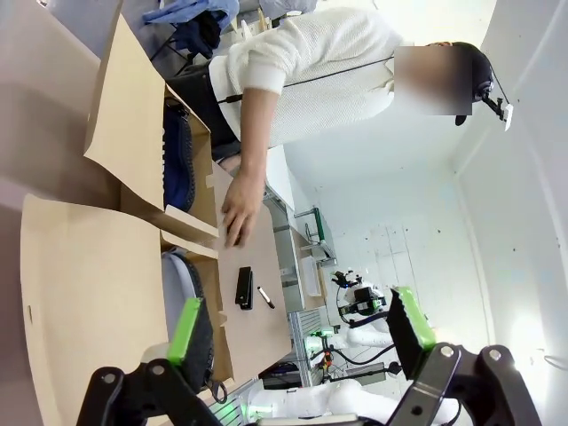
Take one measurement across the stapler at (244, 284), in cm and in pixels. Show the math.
True size ~ 12.4 cm
Opposite edges: (243, 310), (245, 266)
Apparent size = sqrt((245 - 243)**2 + (310 - 266)**2) = 44 px
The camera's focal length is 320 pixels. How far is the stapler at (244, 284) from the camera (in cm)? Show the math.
Distance = focal length * true size / apparent size = 320 * 12.4 / 44 = 90.2 cm
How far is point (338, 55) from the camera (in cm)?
74.9
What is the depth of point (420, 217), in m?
3.663
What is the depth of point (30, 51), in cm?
29.0
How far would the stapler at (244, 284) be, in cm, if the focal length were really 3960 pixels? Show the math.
Distance = focal length * true size / apparent size = 3960 * 12.4 / 44 = 1116.0 cm
